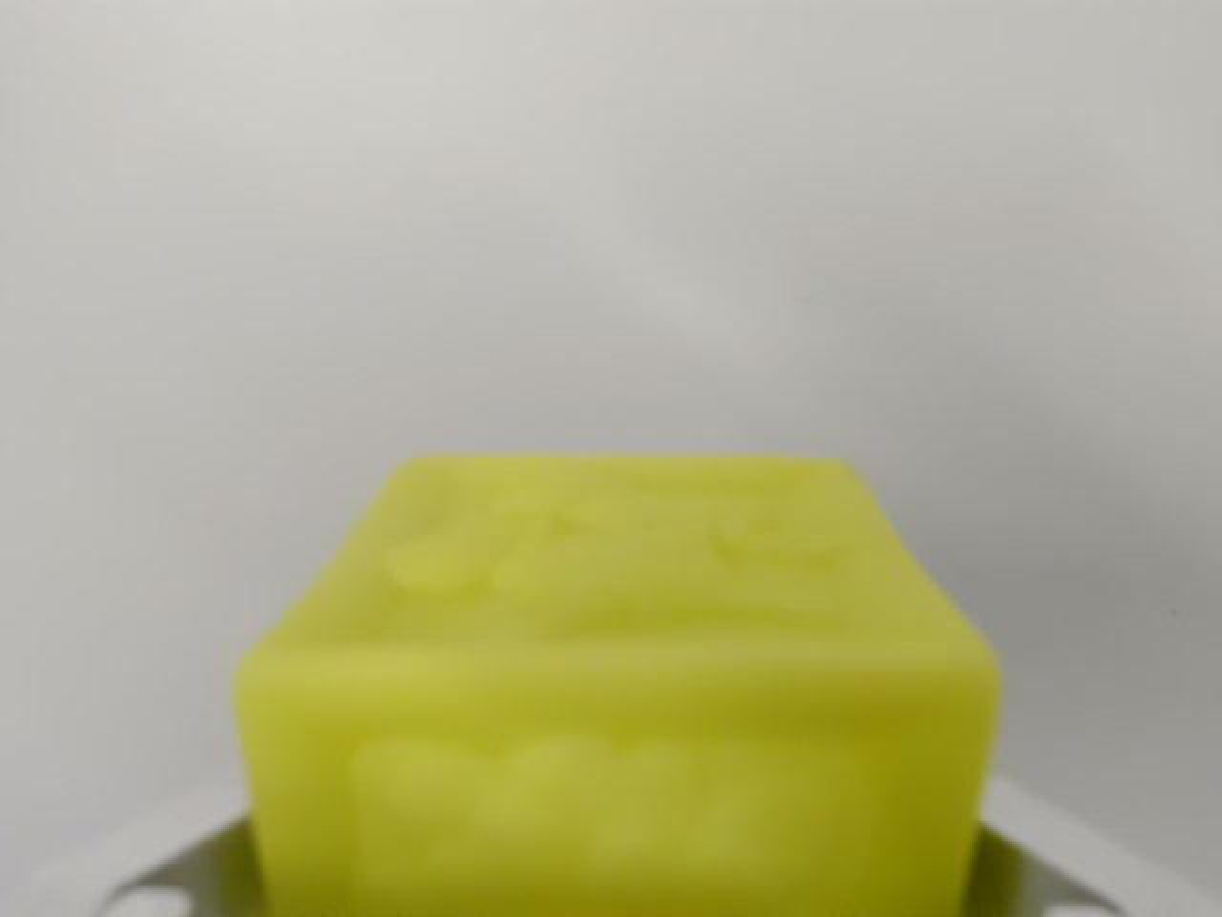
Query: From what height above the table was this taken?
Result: The camera is at 26.5 centimetres.
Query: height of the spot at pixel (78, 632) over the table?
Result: It's 0.0 centimetres up.
